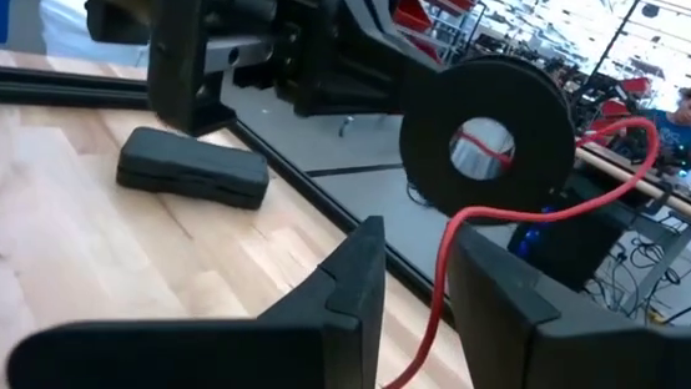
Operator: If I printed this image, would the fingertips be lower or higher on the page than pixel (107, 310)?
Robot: higher
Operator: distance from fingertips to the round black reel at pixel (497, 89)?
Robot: roughly 2.7 inches
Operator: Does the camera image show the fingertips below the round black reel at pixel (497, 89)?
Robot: yes
